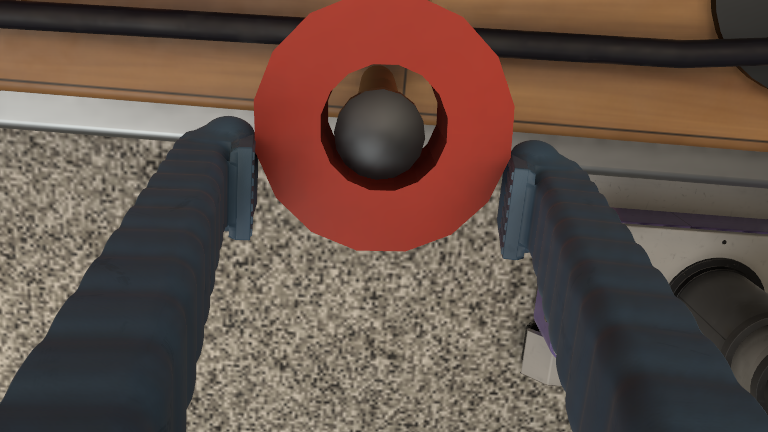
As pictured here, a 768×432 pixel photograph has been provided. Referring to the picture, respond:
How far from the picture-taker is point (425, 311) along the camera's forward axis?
1554 millimetres

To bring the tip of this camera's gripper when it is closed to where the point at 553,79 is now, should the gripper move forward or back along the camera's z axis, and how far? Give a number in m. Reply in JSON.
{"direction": "forward", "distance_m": 0.217}

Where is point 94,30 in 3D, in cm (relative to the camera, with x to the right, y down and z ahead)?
(-20.4, -13.1, 48.4)

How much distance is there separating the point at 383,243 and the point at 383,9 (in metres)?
0.098

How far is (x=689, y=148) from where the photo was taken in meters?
0.587

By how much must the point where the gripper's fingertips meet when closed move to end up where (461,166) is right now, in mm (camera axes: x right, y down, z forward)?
(35, -7, -11)

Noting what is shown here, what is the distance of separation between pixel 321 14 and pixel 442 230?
4.08 inches

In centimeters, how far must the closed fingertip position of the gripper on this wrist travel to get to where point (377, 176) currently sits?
0.4

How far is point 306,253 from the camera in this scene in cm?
151.0

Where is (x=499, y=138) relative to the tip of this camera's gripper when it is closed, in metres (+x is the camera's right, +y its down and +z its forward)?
(0.050, -0.019, -0.014)

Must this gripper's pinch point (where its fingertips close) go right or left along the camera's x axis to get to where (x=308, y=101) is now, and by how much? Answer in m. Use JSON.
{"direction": "left", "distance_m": 0.029}

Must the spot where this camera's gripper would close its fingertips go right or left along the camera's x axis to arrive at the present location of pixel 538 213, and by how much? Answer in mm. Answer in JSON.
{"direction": "right", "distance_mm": 60}

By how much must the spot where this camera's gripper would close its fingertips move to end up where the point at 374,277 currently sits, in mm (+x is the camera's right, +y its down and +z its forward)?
(-19, 151, 1226)

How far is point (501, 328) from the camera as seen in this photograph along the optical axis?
1.568m

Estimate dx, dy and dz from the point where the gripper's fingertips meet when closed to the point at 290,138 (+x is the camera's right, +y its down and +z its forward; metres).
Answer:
(-0.037, -0.019, -0.015)

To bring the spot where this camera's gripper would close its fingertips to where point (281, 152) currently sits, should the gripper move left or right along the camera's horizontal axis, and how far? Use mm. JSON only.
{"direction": "left", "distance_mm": 41}

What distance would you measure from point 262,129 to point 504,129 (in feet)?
0.332

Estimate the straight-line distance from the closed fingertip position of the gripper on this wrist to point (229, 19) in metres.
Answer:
0.243

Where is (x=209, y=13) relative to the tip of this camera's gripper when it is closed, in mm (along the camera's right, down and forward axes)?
(-122, -129, 183)

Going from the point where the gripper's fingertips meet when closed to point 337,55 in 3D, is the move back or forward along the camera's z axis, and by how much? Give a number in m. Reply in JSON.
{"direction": "back", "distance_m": 0.025}
